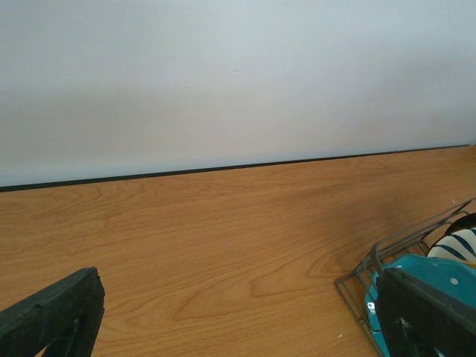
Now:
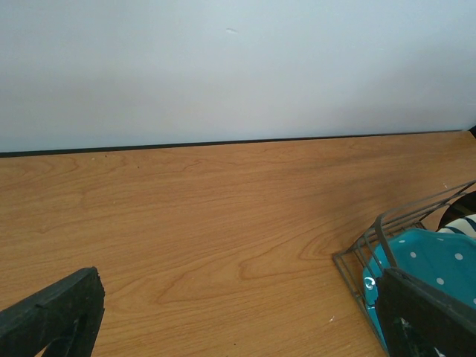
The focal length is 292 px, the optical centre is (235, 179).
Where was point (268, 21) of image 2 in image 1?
[268, 62]
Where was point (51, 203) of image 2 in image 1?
[78, 228]
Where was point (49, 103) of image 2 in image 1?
[77, 141]
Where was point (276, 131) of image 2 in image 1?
[282, 154]
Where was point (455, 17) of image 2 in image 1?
[443, 47]
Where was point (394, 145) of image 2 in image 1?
[399, 163]
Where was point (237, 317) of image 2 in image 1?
[249, 333]
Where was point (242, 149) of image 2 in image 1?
[251, 173]
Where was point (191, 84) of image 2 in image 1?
[201, 118]
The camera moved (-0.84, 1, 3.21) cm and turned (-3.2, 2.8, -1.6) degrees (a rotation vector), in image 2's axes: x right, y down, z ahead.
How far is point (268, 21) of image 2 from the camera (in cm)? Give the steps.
Same point in image 1: (268, 62)
Lens distortion: small
Corrected for the turn = (268, 62) rotated by (3.2, -2.8, 1.6) degrees = (258, 44)
Parallax in y = 44 - 21 = 23 px
Pixels from centre = 44 - 179 = -135 px
Depth = (focal length · move down - pixels from centre · move ahead) / parallax = (292 · 1 - (-135) · 3.21) / 23 = (292 - (-433.35)) / 23 = 725.35 / 23 = 31.5 cm
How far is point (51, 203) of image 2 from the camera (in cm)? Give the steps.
Same point in image 1: (78, 228)
Lens distortion: small
Corrected for the turn = (78, 228) rotated by (3.2, -2.8, 1.6) degrees = (59, 208)
Parallax in x = 59 - 51 = 8 px, too small to triangulate
Depth ≈ 35.0 cm
